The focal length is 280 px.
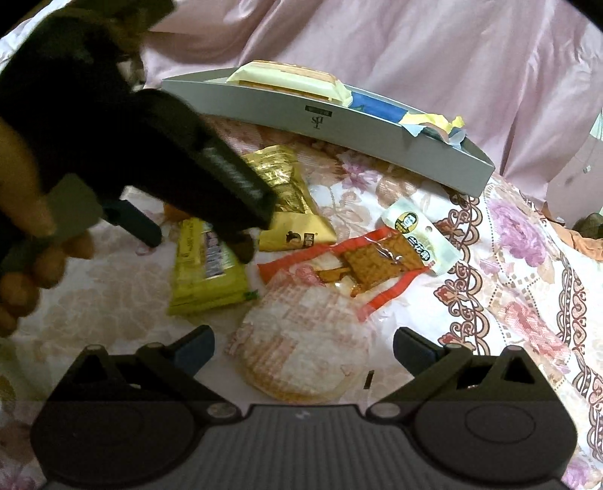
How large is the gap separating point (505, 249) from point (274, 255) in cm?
22.9

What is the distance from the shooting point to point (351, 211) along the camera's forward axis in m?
0.263

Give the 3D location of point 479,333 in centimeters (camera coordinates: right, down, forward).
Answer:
(14.0, 5.7, 18.6)

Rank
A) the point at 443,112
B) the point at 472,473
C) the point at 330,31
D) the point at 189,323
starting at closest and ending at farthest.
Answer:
the point at 472,473 → the point at 189,323 → the point at 330,31 → the point at 443,112

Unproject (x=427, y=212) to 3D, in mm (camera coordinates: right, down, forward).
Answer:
(117, -47, 244)

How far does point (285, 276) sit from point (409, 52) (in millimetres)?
491

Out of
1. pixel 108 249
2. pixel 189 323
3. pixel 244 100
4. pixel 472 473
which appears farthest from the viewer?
pixel 244 100

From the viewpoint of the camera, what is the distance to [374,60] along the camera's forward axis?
420 millimetres

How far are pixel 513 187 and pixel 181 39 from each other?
0.584m

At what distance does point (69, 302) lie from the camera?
0.142 meters

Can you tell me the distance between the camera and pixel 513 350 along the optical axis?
2.87 inches

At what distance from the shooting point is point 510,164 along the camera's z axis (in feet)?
1.530

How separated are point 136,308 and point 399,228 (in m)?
0.223

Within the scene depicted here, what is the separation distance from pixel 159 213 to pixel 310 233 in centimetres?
13.6

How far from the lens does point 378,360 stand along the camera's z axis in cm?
16.5

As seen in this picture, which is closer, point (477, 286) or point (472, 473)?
point (472, 473)

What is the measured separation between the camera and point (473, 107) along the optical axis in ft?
1.443

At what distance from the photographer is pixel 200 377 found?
0.139 meters

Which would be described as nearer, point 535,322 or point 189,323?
point 189,323

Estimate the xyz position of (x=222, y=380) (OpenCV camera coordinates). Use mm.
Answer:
(-45, 66, 140)

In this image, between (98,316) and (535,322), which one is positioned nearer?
(98,316)

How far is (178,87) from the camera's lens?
22.2 centimetres

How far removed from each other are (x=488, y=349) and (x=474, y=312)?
36 mm
